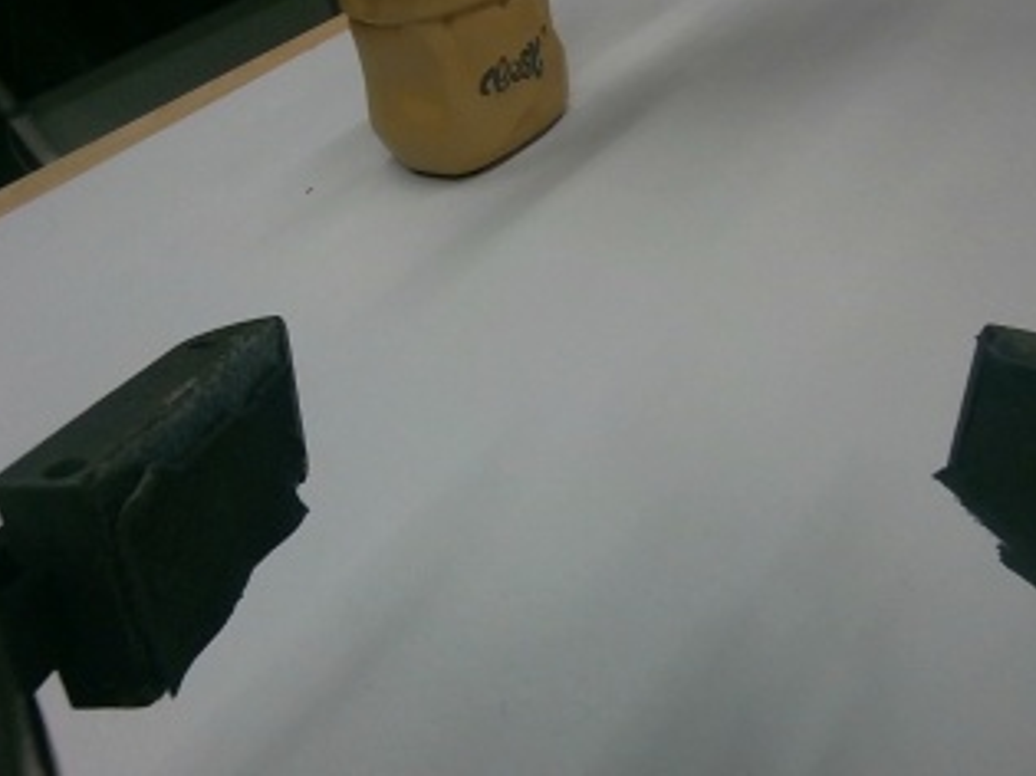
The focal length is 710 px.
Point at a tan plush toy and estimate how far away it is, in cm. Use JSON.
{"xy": [462, 54], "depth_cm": 25.3}
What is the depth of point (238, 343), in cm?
8.6
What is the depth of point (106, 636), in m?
0.065
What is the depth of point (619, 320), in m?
0.210
